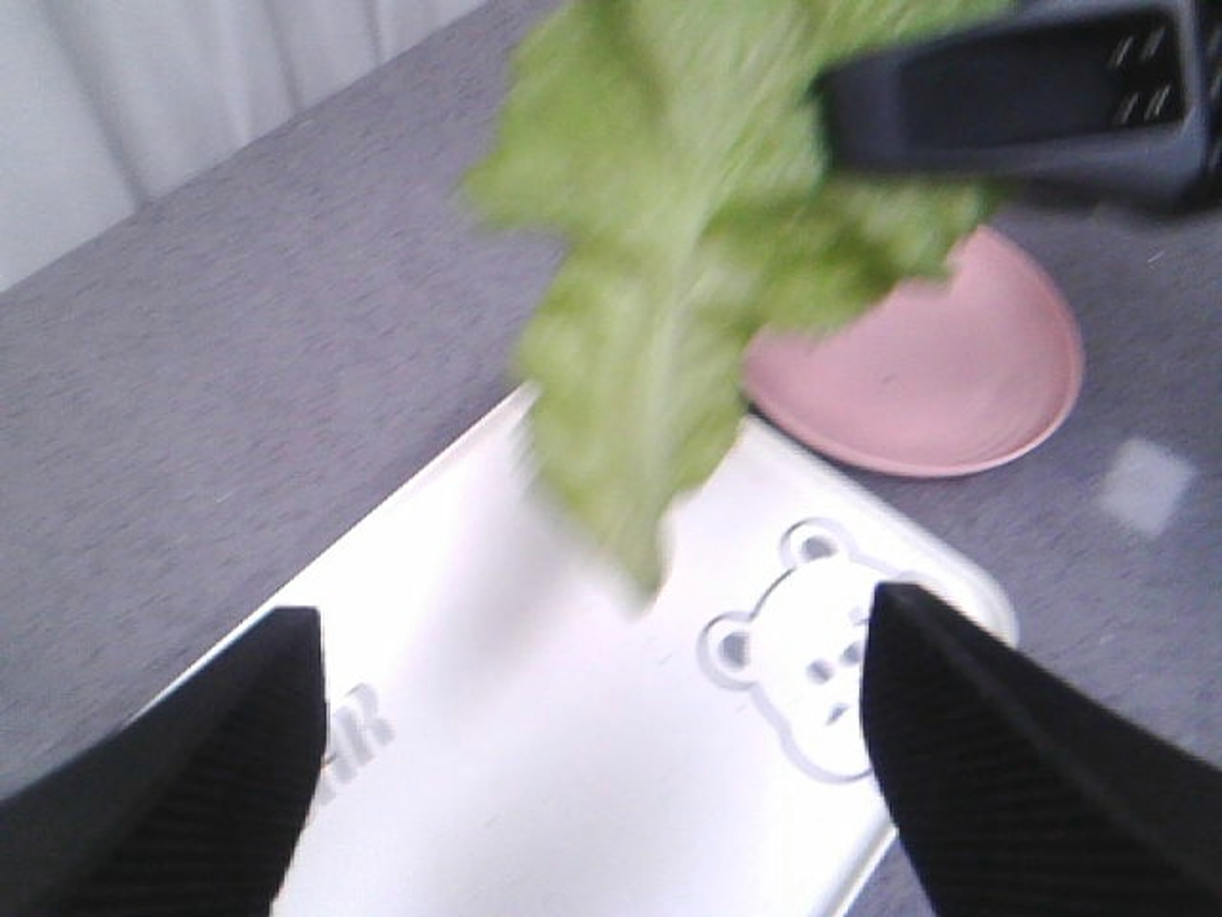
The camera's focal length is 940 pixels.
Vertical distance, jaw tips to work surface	304 millimeters
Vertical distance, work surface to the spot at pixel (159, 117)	39 millimeters
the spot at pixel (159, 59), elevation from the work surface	73 millimeters
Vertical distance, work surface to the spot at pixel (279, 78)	29 millimeters
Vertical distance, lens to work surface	420 millimeters
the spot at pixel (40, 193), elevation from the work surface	46 millimeters
